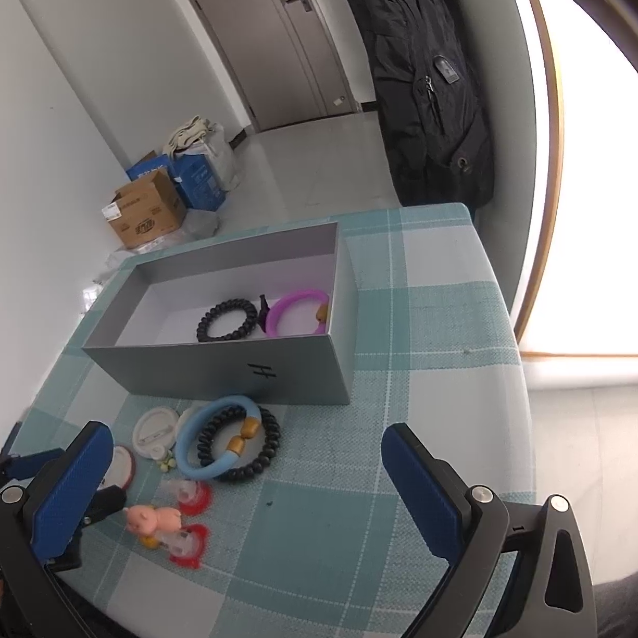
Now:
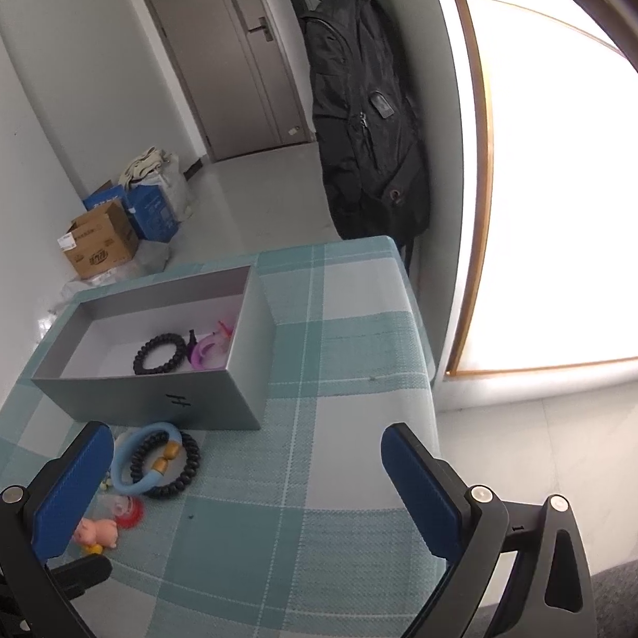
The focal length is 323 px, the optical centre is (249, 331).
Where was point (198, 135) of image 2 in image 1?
[241, 105]
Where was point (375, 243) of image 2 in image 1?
[451, 210]
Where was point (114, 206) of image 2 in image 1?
[160, 175]
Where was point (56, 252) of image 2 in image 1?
[100, 223]
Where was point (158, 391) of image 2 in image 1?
[236, 360]
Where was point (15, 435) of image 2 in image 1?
[60, 409]
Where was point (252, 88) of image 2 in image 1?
[294, 58]
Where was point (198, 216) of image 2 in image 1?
[245, 186]
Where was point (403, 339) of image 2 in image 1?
[493, 311]
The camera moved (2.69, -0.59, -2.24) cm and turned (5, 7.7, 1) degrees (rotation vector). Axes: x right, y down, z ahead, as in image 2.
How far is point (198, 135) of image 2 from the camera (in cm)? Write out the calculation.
Match in image 1: (241, 105)
Lens distortion: too large to triangulate
Estimated depth ≈ 221.7 cm
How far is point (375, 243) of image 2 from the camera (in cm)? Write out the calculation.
Match in image 1: (451, 210)
Lens distortion: too large to triangulate
Estimated depth ≈ 30.0 cm
